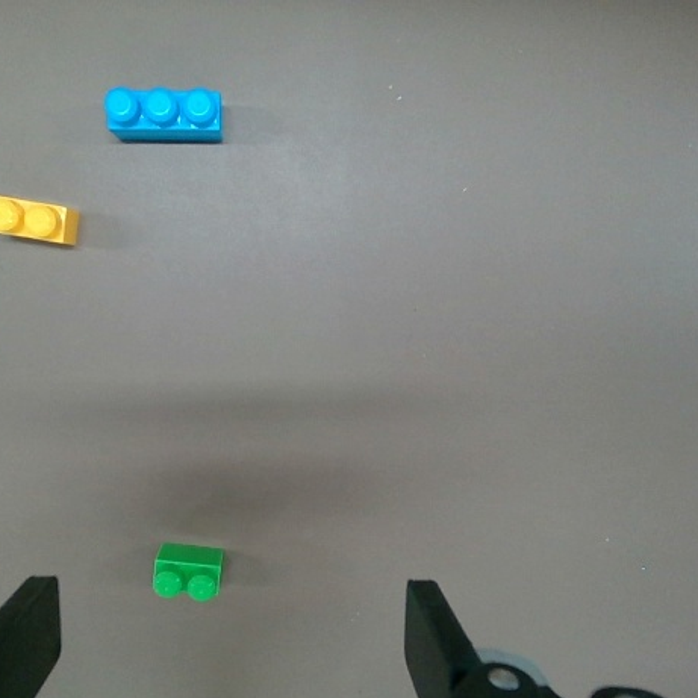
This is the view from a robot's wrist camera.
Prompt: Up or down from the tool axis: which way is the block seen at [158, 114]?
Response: up

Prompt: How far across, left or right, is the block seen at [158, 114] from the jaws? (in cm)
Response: left by 8.3cm

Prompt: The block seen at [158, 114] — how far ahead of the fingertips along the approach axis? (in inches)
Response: about 12.9in

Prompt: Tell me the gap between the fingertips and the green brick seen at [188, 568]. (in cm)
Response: about 42.1cm

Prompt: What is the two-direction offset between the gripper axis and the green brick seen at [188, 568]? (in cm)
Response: left by 7.1cm / down by 16.2cm

